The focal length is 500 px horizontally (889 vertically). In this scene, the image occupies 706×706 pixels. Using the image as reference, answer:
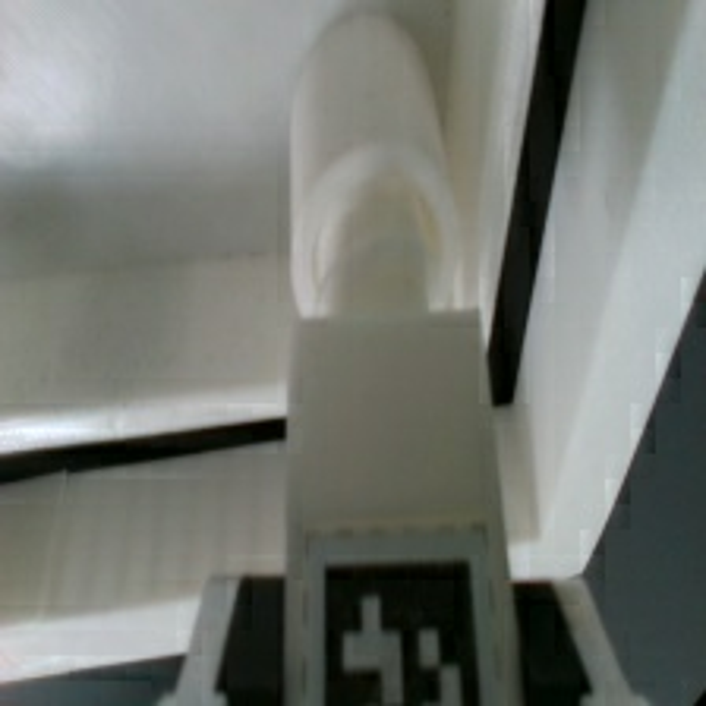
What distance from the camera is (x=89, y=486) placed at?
0.544 feet

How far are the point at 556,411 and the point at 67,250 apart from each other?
0.425 feet

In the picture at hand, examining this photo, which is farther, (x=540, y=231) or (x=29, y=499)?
(x=29, y=499)

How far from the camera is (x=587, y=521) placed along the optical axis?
150mm

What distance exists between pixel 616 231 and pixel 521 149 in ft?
0.100

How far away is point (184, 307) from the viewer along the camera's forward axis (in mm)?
127

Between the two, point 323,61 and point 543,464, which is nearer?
point 323,61

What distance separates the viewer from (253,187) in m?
0.119

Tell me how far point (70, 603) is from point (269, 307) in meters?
0.086

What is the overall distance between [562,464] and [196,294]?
0.332 feet

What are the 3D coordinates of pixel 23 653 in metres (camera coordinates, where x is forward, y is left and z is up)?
(0.156, 0.105, -0.054)

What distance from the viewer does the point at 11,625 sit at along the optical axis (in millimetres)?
151

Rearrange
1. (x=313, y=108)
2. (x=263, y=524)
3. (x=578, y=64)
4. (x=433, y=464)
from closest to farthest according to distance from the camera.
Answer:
(x=433, y=464)
(x=313, y=108)
(x=578, y=64)
(x=263, y=524)

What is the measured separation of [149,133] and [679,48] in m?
0.103

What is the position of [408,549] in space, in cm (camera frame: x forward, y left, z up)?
(6.9, -0.7, -1.6)

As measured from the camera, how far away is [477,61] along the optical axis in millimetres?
101

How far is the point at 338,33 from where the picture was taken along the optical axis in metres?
0.096

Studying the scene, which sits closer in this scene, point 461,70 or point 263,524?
point 461,70

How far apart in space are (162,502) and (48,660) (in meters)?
0.044

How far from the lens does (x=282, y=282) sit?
0.127 meters

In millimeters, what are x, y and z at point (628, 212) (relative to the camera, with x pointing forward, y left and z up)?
(97, -53, 15)

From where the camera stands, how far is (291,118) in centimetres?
11.1

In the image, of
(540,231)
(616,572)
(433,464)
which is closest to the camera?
(433,464)
